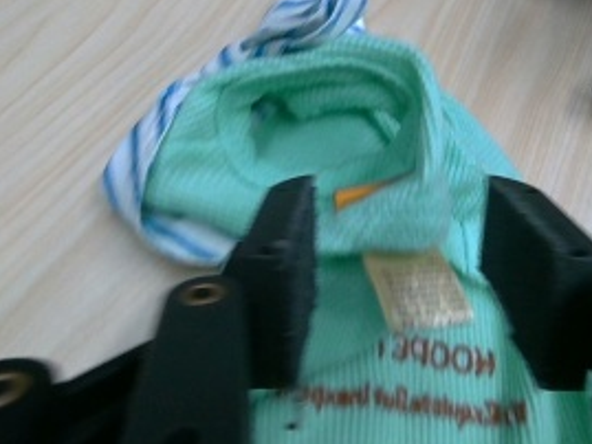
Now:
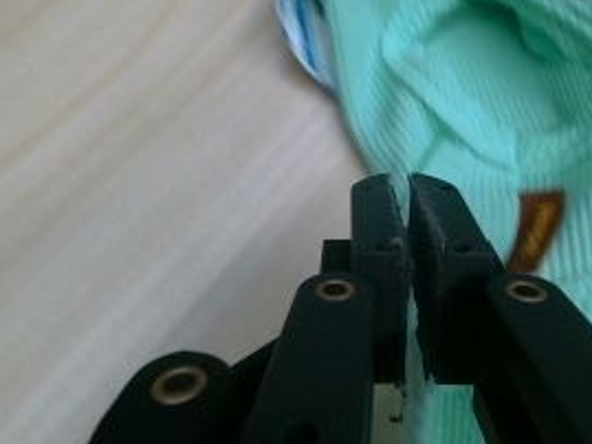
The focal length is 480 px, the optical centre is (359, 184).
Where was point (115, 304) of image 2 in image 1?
out of view
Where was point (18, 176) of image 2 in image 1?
out of view
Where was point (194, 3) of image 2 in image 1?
[38, 46]
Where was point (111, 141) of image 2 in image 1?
out of view
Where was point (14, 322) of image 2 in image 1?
out of view
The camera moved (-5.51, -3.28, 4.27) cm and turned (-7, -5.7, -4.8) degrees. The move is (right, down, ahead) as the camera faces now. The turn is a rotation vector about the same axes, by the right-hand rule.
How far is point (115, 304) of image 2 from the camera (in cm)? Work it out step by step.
Match in image 1: out of view, so can't triangulate
Depth ≈ 12.9 cm
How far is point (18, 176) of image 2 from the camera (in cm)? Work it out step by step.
Match in image 1: out of view, so can't triangulate
Depth ≈ 13.9 cm
